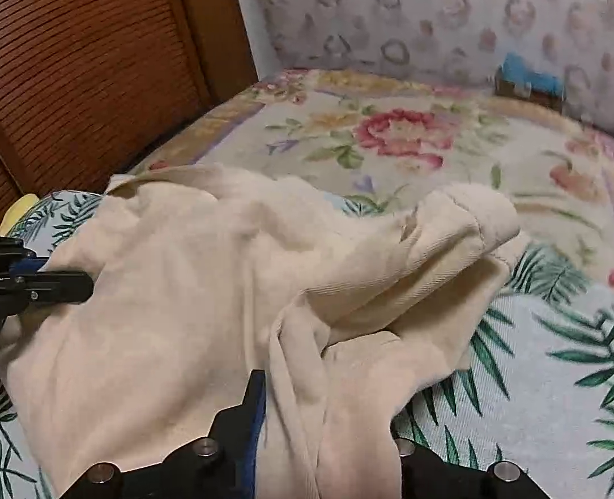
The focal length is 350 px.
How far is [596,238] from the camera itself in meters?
0.569

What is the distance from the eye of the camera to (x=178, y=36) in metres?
0.971

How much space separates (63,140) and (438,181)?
0.967 metres

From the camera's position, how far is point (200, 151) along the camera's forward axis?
2.989 feet

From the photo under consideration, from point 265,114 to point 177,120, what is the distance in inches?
12.43

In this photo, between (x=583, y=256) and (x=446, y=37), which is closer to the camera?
(x=583, y=256)

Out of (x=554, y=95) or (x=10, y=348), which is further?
(x=554, y=95)

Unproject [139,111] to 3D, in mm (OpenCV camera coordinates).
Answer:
(-518, -447, 953)

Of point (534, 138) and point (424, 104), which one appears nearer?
point (534, 138)

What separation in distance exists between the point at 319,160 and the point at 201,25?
0.745 meters

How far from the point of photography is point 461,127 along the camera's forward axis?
2.967 feet

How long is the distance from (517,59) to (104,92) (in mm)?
1653

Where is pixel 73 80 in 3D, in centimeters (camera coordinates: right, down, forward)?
(-62.8, -48.9, 72.4)

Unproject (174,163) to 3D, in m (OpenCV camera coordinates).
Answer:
(-0.351, -0.237, 0.874)

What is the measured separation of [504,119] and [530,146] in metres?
0.158

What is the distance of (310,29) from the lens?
1.661m

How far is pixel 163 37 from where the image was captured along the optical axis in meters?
0.926

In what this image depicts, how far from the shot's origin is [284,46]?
1.813m

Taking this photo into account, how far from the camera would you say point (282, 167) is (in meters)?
0.846

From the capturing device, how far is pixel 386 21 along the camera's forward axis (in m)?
1.451

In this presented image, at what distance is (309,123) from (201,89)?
449mm

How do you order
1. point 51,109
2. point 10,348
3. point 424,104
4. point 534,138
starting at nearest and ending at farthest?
1. point 10,348
2. point 51,109
3. point 534,138
4. point 424,104

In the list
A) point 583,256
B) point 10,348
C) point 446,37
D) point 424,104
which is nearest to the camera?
point 10,348
